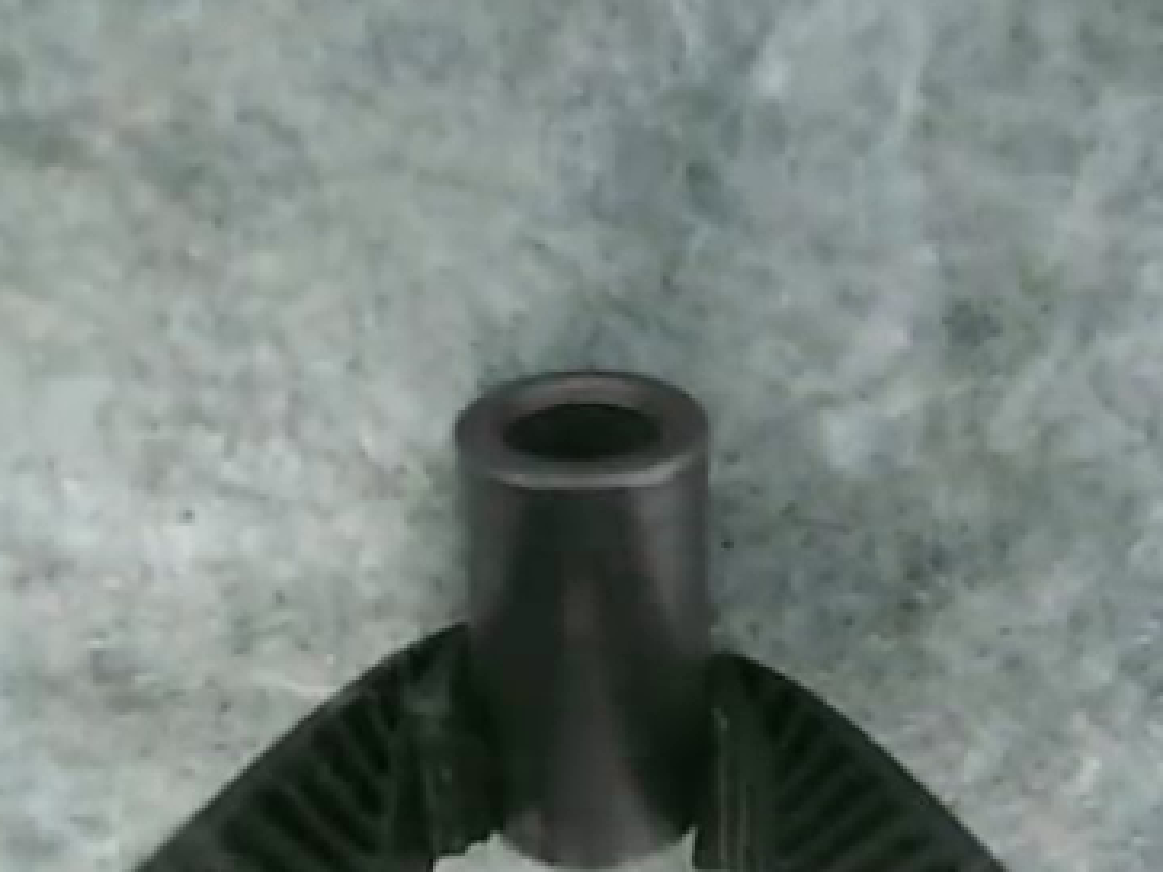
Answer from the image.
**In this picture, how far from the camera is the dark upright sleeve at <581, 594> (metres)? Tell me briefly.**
From the viewpoint of this photo, the dark upright sleeve at <581, 594> is 0.104m away.

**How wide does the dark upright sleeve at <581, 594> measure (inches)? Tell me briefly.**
The real-world width of the dark upright sleeve at <581, 594> is close to 0.7in.

